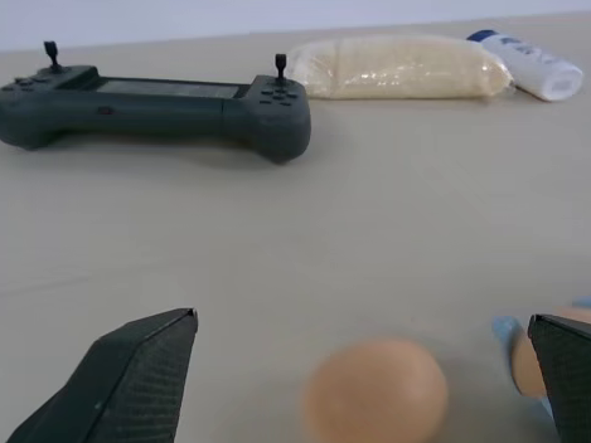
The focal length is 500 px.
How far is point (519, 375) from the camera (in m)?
0.16
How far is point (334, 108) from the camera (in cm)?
42.8
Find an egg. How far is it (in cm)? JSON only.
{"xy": [377, 397], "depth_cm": 15.6}
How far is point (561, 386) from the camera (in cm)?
9.0
